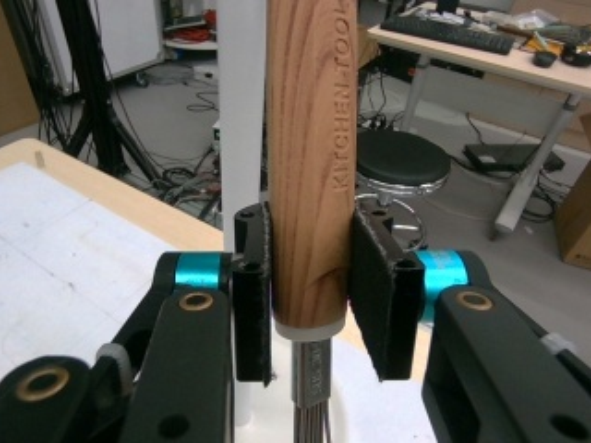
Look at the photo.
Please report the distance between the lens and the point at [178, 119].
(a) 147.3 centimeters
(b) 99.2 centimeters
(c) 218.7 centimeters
c
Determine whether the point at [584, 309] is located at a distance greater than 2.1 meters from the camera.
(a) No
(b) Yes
a
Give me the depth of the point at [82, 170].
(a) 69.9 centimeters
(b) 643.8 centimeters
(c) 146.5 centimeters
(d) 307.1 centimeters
a
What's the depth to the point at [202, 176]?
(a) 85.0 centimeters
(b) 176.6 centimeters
b
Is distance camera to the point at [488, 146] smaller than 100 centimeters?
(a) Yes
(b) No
b
